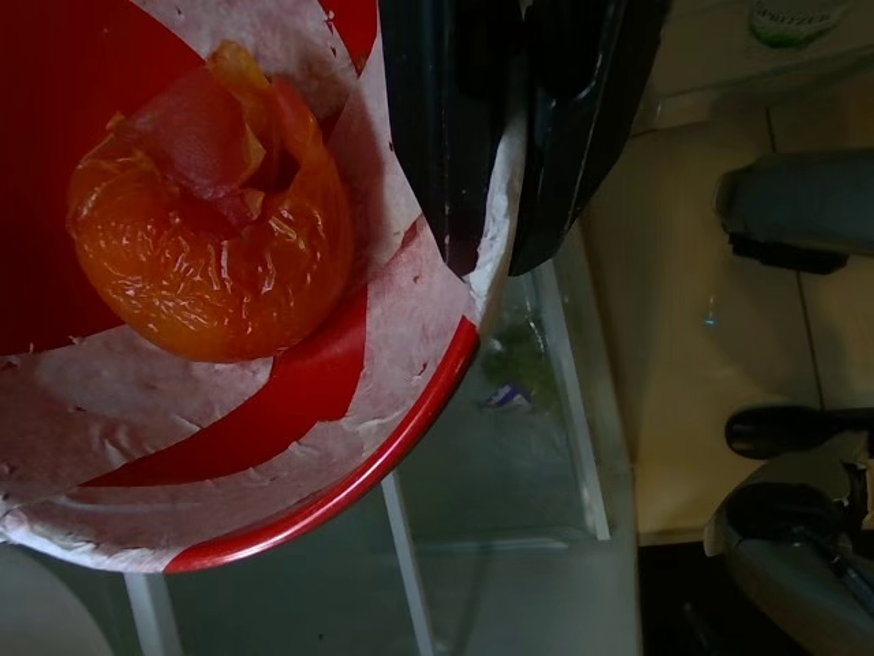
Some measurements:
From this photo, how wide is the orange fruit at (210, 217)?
I'd estimate 6.1 cm.
